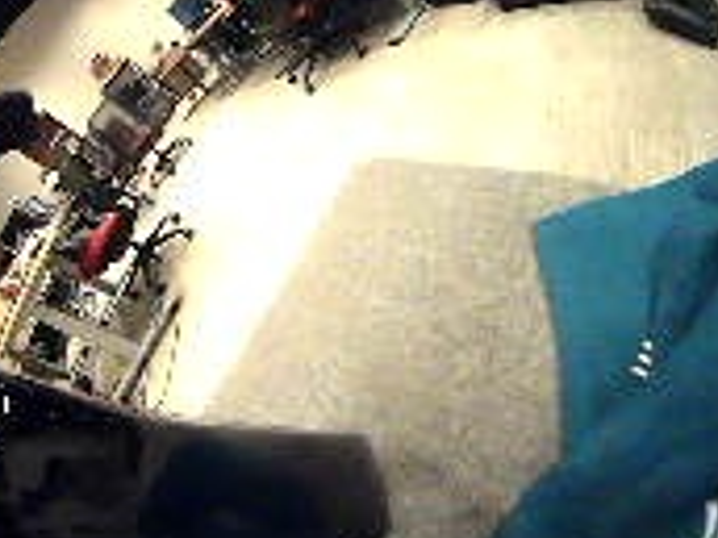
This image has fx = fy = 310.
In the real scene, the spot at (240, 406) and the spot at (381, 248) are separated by 7.2 in, point to point.
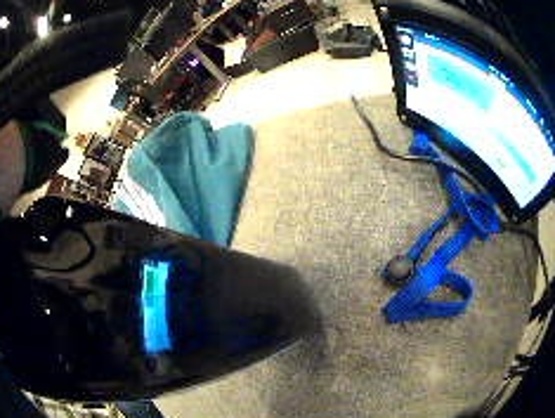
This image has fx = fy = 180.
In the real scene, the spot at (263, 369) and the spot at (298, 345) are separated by 1.6 in, point to point.
